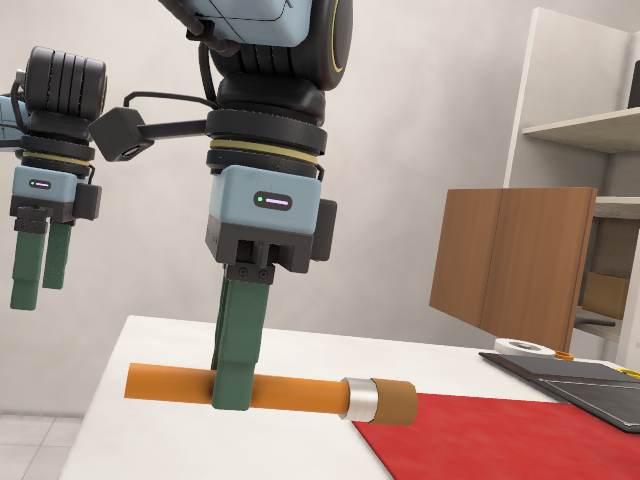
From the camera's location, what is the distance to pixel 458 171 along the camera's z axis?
9.040 feet

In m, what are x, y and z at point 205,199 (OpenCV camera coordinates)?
(-0.515, -0.182, 2.462)

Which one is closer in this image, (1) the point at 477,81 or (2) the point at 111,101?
(2) the point at 111,101

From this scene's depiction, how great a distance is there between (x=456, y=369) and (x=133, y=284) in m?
1.670

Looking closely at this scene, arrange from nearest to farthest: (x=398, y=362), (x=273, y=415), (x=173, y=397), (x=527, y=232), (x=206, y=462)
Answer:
(x=173, y=397) < (x=206, y=462) < (x=273, y=415) < (x=398, y=362) < (x=527, y=232)

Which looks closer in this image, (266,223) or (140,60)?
(266,223)

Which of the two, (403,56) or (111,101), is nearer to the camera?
(111,101)

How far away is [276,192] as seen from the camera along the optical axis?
0.872 ft

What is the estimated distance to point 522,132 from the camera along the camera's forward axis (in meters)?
2.257

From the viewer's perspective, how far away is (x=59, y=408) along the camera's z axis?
7.818ft

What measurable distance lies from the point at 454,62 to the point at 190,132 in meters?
2.631

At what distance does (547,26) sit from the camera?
7.393 ft

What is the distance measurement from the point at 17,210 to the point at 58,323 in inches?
81.22

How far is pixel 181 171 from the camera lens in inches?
95.54

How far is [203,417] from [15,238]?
6.382 ft

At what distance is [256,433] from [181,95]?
49.6 centimetres

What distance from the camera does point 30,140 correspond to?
532mm

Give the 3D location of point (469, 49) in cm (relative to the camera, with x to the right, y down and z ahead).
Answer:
(74.2, -94.5, 271.6)

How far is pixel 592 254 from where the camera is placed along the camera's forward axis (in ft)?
7.868

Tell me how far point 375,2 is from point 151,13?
1.022m

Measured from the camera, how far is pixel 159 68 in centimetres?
236.9

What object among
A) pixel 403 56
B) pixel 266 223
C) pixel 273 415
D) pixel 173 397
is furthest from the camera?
pixel 403 56

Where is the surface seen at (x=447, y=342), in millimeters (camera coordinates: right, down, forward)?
(656, 528, 2819)
